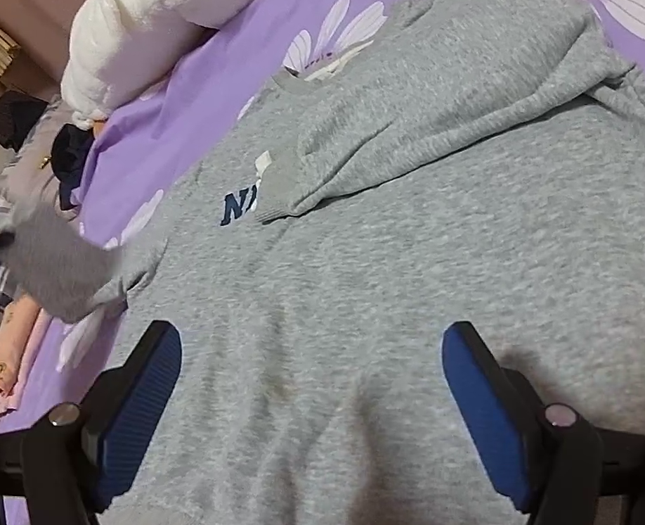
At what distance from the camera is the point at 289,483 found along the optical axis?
15.8cm

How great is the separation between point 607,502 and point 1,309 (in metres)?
1.096

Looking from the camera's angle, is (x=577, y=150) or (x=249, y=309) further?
(x=249, y=309)

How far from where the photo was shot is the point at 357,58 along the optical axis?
36.4 centimetres

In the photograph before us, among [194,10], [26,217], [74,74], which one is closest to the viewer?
[26,217]

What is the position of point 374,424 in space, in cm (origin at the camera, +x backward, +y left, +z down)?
(-15.4, -2.0, 6.1)

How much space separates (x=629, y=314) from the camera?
110 millimetres

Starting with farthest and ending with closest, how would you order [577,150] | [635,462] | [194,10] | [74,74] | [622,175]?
[74,74] > [194,10] > [577,150] > [622,175] > [635,462]

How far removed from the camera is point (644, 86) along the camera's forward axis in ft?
0.449

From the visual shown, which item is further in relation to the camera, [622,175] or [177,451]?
[177,451]

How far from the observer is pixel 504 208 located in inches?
6.64

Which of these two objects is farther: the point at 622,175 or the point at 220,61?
the point at 220,61

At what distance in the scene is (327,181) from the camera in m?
0.275

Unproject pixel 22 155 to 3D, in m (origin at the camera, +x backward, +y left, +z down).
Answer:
(-1.045, 0.908, -0.299)

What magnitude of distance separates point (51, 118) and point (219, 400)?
49.22 inches

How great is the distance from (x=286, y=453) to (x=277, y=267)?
0.117m

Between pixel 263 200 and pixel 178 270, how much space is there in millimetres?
106

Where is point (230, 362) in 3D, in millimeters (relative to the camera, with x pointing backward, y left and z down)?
(-228, 49, 55)

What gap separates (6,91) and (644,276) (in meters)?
2.056

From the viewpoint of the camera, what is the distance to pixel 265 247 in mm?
283

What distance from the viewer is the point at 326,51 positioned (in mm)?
429

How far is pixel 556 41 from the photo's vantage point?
0.572ft

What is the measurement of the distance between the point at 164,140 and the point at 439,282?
601 millimetres
